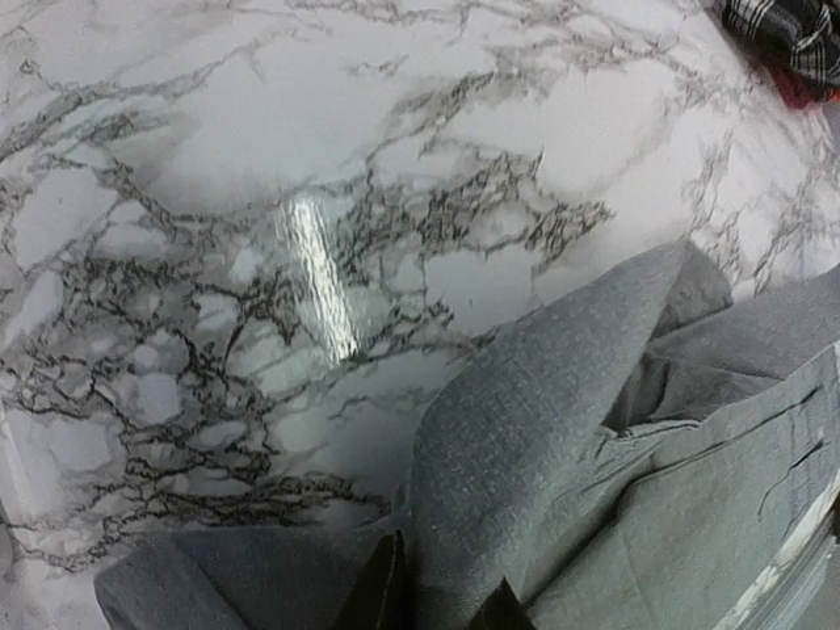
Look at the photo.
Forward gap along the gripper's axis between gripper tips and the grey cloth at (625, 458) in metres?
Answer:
0.106 m
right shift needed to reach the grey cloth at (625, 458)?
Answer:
yes
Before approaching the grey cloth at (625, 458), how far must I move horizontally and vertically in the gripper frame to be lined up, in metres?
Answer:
right by 0.106 m and down by 0.071 m
